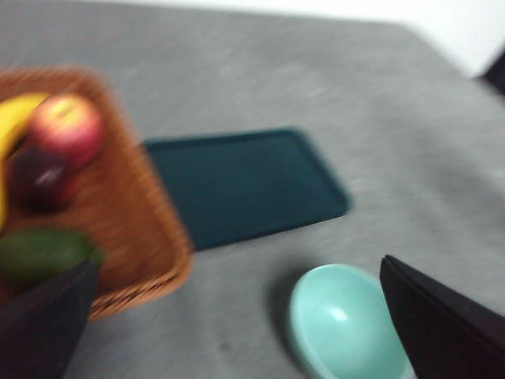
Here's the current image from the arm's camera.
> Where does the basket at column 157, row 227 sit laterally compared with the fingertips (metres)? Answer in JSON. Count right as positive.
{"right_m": -0.079}
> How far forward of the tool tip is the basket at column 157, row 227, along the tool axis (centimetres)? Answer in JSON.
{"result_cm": 21.6}
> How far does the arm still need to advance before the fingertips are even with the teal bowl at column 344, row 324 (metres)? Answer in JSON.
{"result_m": 0.216}
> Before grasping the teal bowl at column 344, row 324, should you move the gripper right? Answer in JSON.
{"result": true}
